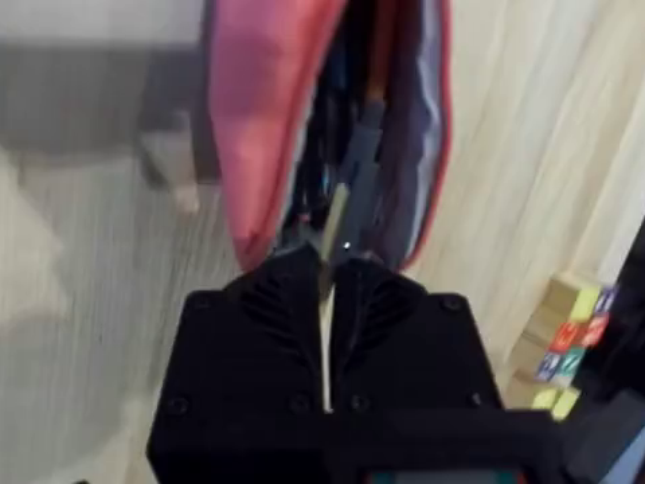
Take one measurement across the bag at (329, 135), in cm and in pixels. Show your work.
True size ≈ 10.2 cm
Endpoints: (214, 135), (449, 135)
Size in the image = 449 - 214 = 235 px
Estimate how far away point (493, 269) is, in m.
0.41
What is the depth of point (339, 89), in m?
0.24
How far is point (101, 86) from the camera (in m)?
0.23
